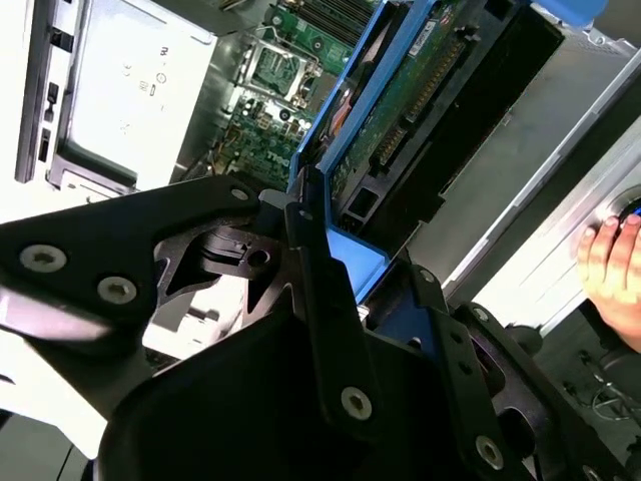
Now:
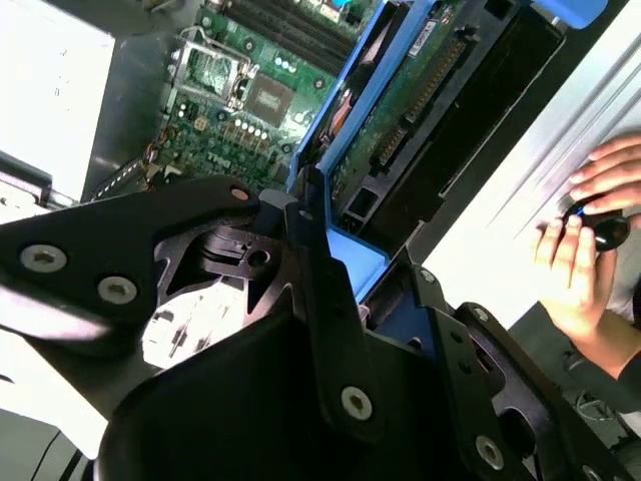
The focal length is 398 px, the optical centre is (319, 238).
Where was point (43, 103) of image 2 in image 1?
[137, 102]
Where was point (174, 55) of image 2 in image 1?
[246, 54]
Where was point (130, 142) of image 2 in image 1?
[201, 141]
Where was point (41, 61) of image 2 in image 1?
[141, 60]
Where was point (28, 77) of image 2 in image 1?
[126, 76]
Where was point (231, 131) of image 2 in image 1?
[293, 130]
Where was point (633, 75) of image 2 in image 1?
out of view
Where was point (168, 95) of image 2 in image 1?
[231, 94]
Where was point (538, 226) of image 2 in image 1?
[590, 225]
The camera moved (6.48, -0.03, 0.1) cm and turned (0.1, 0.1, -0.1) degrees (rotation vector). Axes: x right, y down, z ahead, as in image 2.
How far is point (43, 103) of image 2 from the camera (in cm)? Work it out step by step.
In image 1: (137, 102)
Lens distortion: small
Without the rotation = (137, 102) rotated by (-0.1, -0.1, 0.1) degrees = (137, 102)
Shift in x = 137 - 43 = 94 px
Pixels from centre = 137 - 319 = -182 px
Depth = (focal length * move right - pixels from centre * move ahead) / shift = (398 * 6.48 - (-182) * 0.1) / 94 = (2579.04 - (-18.2)) / 94 = 2597.24 / 94 = 27.6 cm
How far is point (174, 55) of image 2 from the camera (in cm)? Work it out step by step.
In image 1: (246, 54)
Lens distortion: small
Without the rotation = (246, 54) rotated by (-0.1, -0.1, 0.1) degrees = (246, 55)
Shift in x = 246 - 174 = 72 px
Pixels from centre = 246 - 319 = -73 px
Depth = (focal length * move right - pixels from centre * move ahead) / shift = (398 * 6.48 - (-73) * 0.1) / 72 = (2579.04 - (-7.3)) / 72 = 2586.34 / 72 = 35.9 cm
